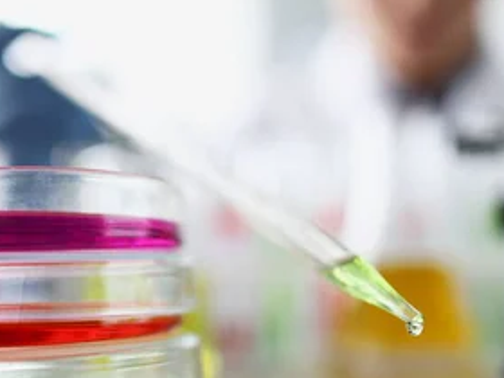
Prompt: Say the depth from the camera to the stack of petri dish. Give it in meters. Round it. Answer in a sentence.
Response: In camera coordinates, the stack of petri dish has a depth of 0.25 m.

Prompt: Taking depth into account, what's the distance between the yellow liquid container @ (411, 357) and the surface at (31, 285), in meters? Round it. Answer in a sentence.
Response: The yellow liquid container @ (411, 357) and the surface at (31, 285) are 0.30 m apart.

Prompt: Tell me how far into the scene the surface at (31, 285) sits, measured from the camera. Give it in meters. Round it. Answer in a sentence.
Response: The camera's distance to the surface at (31, 285) comes out to 0.26 m.

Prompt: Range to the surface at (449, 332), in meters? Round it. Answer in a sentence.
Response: From the look of it, the surface at (449, 332) is 0.54 m from the camera.

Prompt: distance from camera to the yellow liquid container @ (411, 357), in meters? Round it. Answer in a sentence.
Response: Seen from the camera, the yellow liquid container @ (411, 357) lies at a depth of 0.53 m.

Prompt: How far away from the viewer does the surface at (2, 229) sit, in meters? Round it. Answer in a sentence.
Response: The distance from the camera to the surface at (2, 229) is 0.26 m.

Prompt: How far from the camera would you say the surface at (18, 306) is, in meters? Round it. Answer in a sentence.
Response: From the look of it, the surface at (18, 306) is 0.26 m from the camera.

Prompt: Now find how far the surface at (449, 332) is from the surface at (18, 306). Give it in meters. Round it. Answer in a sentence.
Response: distance from the surface at (18, 306) to the surface at (449, 332) is roughly 0.32 m

